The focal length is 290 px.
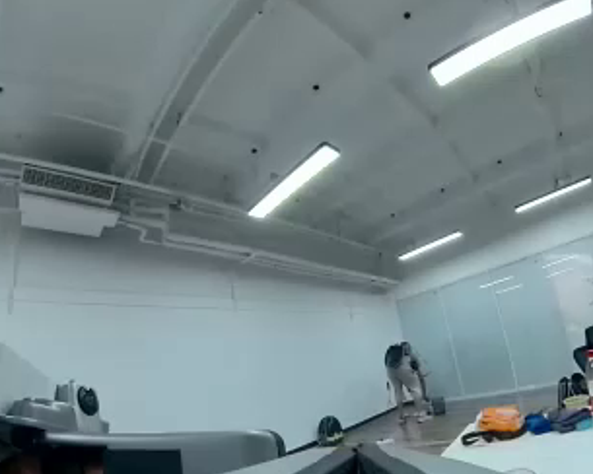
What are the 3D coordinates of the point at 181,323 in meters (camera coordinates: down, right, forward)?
(1.044, -1.487, 3.616)

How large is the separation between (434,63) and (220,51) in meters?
1.649

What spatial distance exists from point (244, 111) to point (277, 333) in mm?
3038

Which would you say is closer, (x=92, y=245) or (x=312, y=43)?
(x=312, y=43)

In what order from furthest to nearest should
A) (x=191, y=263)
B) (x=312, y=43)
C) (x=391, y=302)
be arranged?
(x=391, y=302)
(x=191, y=263)
(x=312, y=43)

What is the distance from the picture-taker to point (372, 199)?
16.439 feet

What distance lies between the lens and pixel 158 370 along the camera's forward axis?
3.170 meters

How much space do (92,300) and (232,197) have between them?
2.337 metres

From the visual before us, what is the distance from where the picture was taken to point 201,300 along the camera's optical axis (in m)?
3.920

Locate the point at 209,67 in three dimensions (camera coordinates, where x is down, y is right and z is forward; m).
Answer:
(-1.455, -0.771, 2.458)

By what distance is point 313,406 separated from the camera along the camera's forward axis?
4097 millimetres

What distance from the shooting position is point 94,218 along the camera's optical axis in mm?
2943

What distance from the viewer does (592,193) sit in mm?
3727

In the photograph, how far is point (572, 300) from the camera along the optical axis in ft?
11.516

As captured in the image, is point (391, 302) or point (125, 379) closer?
point (125, 379)

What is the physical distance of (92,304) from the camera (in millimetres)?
3087

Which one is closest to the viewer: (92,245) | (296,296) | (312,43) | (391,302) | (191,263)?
(312,43)

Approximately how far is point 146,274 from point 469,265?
5.555 metres

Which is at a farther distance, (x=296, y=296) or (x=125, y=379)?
(x=296, y=296)

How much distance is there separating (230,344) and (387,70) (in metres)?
3.795

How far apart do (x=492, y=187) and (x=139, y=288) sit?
5.584m

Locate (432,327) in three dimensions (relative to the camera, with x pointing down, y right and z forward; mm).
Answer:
(1810, 2778, 5383)

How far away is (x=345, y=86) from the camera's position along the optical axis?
9.928 ft
